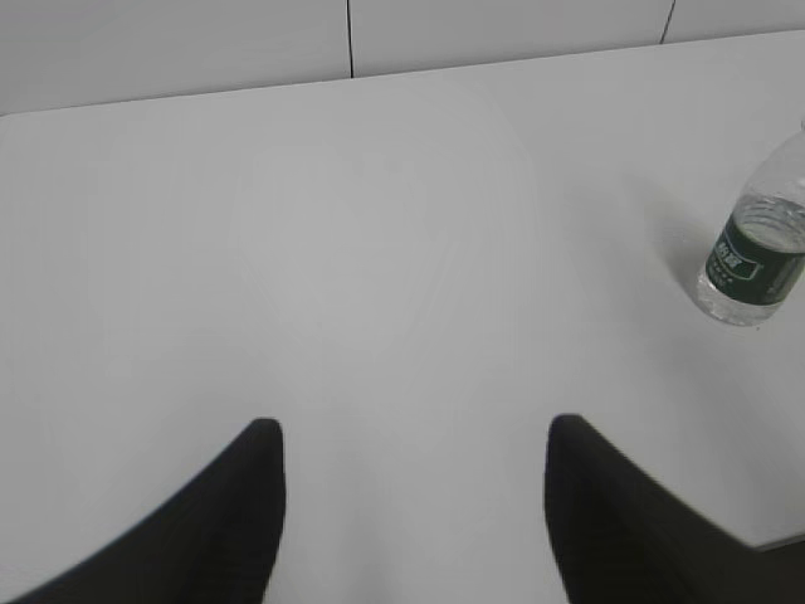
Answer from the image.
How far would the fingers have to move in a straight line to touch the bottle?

From the end effector fingertips to the bottle it is 38.9 cm.

